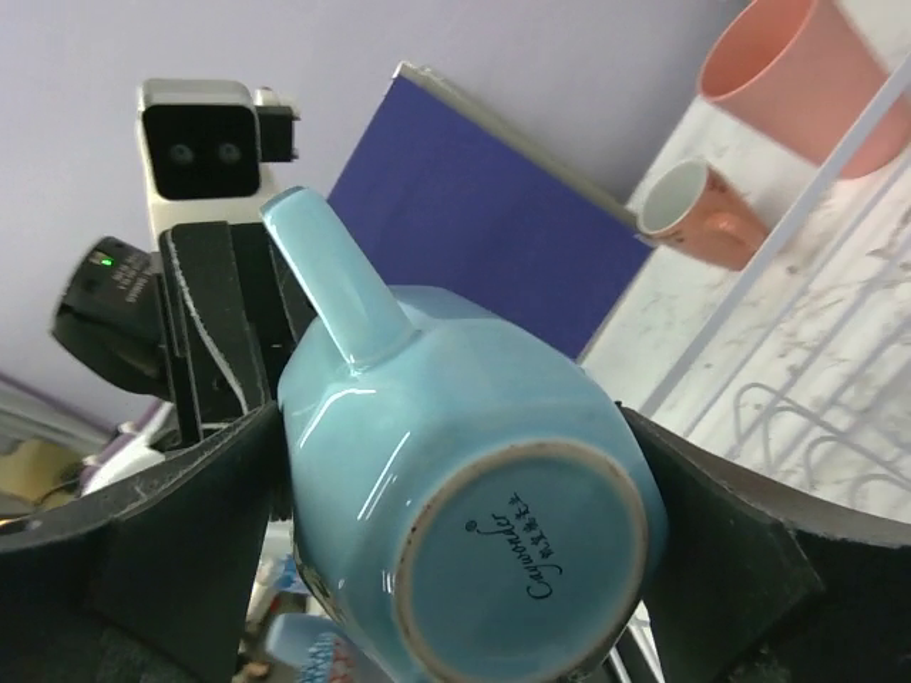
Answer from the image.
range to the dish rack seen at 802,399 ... 360 mm.
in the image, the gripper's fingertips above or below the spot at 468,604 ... Above.
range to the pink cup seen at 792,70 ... 331 mm.
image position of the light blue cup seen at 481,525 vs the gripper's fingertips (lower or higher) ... Lower.
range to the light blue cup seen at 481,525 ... 88 mm.
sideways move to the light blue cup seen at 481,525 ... 6 mm right.
